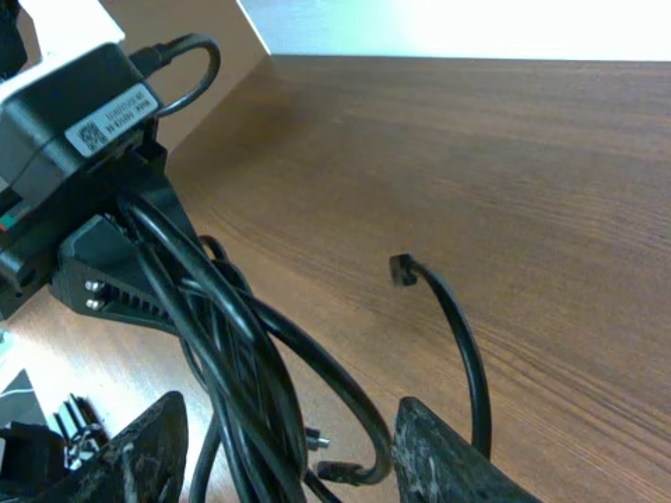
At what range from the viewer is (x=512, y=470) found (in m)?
0.365

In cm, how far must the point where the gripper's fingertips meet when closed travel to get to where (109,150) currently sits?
9.1

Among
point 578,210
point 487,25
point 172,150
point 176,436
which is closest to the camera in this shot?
point 176,436

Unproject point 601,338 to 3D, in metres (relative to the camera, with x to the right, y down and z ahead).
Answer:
(0.220, 0.073, 0.398)

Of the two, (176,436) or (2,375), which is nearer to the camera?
(176,436)

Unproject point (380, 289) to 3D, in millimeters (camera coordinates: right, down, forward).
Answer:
(50, 43, 519)

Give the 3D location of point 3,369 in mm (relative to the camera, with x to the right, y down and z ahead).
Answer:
(-1702, 607, 2163)

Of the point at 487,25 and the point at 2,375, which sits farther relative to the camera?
the point at 2,375

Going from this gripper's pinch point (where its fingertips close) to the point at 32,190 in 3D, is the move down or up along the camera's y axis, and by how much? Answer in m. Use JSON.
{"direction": "up", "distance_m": 0.053}

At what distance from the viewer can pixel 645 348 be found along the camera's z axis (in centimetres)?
38.1

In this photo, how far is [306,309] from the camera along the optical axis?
54.6cm

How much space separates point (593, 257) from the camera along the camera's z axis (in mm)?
443

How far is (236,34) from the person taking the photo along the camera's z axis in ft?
3.217

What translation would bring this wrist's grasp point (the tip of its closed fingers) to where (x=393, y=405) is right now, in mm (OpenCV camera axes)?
(62, 110, 338)

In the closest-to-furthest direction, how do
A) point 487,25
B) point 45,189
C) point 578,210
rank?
point 45,189 < point 578,210 < point 487,25

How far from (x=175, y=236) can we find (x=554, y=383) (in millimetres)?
354

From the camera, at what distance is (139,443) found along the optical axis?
6.7 cm

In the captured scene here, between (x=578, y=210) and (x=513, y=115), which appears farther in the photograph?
(x=513, y=115)

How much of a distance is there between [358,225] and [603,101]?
1.037ft

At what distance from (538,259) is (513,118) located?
0.727 feet

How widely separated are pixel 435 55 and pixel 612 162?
1.190ft

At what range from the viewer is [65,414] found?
22.80 inches

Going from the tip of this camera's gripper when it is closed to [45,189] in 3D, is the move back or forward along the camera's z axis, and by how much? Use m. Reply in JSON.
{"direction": "forward", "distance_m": 0.029}

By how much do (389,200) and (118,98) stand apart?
0.494 meters

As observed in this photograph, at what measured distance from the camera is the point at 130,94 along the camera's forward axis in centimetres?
12.7

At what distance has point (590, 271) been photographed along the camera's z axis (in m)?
0.436

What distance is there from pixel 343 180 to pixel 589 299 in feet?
1.159
